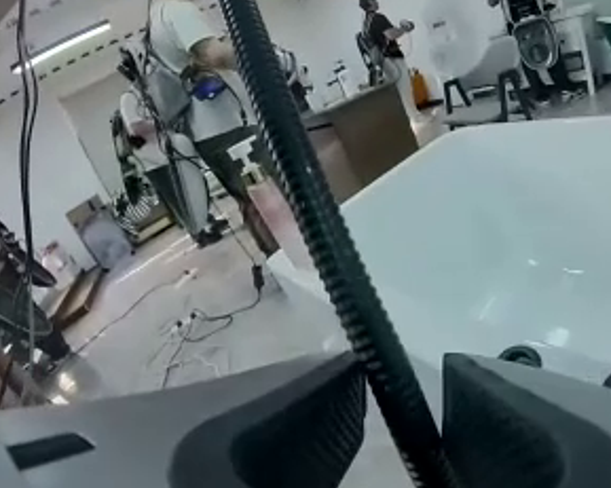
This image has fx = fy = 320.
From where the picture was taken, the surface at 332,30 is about 4.72 m away.
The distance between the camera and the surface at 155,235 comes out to 4.90 m.
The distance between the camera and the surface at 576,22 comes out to 1.61 m.
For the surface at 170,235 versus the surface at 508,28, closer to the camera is the surface at 508,28.
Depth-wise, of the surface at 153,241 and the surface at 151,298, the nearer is the surface at 151,298.
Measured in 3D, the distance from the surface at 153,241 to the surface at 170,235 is 0.42 m.
